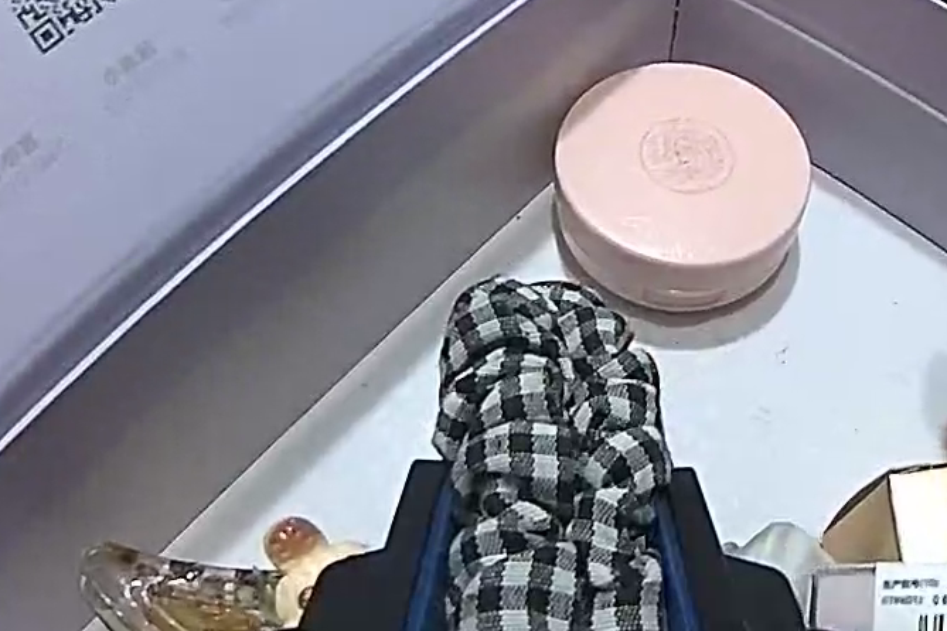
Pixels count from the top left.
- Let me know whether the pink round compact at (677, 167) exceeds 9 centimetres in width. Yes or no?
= No.
